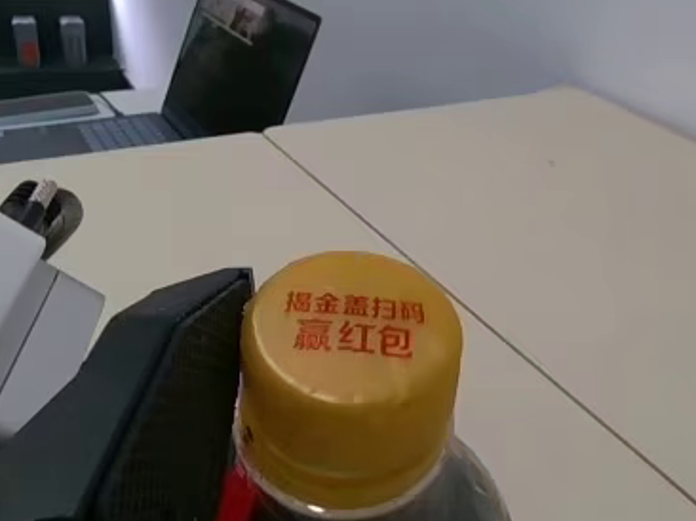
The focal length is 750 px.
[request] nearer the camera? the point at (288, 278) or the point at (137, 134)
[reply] The point at (288, 278), it seems.
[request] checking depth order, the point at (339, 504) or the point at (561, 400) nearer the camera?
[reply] The nearer one is the point at (339, 504).
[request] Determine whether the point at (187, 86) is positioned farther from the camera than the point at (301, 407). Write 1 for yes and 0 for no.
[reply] 1
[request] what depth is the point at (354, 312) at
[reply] The depth is 92mm.
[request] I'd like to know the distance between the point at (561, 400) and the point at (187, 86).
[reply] roughly 714mm
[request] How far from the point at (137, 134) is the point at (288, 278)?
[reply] Just about 914mm.
